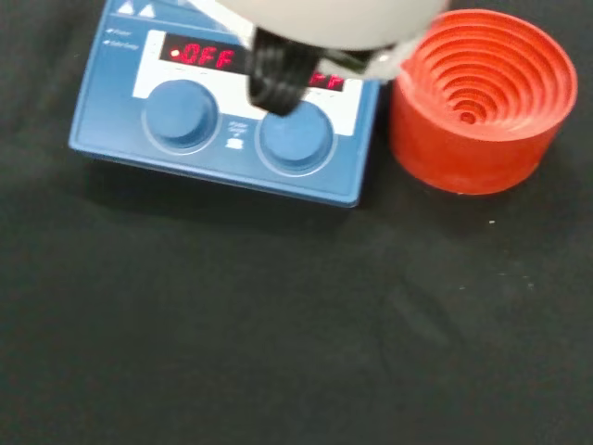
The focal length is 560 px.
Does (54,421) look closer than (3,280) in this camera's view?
Yes

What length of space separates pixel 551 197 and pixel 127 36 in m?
0.253

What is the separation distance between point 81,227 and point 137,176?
0.042 meters

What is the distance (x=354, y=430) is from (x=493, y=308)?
94 mm

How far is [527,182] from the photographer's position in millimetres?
325

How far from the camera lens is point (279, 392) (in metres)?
0.268

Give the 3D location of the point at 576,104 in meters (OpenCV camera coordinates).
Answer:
(0.171, -0.074, 0.353)

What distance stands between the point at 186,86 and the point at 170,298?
0.111m

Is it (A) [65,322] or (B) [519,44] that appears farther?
(B) [519,44]

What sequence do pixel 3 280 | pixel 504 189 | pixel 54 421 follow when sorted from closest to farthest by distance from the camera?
pixel 54 421 → pixel 3 280 → pixel 504 189

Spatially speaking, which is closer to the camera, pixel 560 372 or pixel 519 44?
pixel 560 372

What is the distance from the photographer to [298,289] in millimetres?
293

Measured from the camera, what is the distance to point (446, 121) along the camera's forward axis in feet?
0.950

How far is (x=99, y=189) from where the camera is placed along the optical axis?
0.320 meters

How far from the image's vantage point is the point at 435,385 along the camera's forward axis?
0.271 meters

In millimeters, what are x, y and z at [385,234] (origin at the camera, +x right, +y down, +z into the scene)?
(47, 6, 309)

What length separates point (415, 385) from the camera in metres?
0.271

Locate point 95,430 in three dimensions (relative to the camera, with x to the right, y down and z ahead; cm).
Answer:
(-9.2, 9.4, 25.9)

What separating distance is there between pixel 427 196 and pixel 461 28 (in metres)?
0.100

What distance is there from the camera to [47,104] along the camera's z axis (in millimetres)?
349

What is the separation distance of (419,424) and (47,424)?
17.0 cm

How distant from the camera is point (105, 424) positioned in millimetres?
261

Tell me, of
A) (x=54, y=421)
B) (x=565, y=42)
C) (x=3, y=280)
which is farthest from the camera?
(x=565, y=42)
